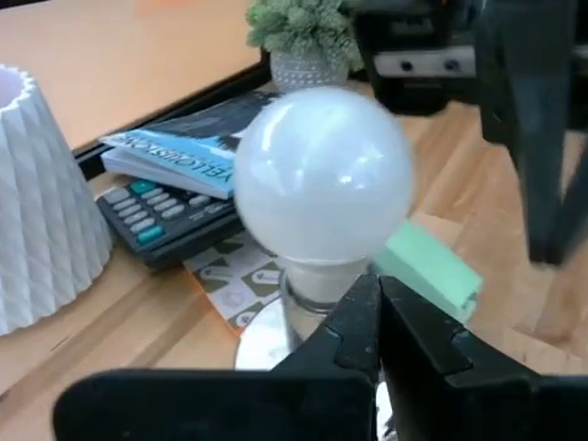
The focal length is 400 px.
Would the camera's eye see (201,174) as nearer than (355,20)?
No

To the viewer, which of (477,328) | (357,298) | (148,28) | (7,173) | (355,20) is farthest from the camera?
(148,28)

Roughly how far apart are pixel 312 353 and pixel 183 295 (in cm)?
21.4

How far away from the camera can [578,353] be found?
8.20 inches

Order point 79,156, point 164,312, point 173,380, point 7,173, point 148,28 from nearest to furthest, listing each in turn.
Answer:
1. point 173,380
2. point 7,173
3. point 164,312
4. point 79,156
5. point 148,28

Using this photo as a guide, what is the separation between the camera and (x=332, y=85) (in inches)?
17.69

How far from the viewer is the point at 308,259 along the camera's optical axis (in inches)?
4.68

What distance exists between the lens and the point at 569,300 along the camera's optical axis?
9.26 inches

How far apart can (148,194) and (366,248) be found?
0.238 m

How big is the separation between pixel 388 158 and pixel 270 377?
0.302 feet

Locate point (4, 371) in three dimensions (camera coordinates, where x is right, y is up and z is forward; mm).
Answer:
(-158, -83, 230)

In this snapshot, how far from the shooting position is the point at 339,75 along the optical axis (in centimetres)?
44.1

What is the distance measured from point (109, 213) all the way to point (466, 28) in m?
0.261

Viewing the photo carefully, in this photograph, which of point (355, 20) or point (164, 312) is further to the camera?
point (164, 312)

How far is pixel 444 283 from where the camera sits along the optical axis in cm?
21.1

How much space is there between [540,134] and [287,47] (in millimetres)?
356

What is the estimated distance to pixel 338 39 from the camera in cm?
41.0

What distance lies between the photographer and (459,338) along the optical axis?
0.065 metres

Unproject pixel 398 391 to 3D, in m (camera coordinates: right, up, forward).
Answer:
(0.021, -0.035, 0.078)

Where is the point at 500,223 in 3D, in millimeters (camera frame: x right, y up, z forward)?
(160, -2, 295)

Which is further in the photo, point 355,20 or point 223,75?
point 223,75

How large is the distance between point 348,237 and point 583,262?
23.6 cm

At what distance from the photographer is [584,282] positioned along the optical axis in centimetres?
24.5
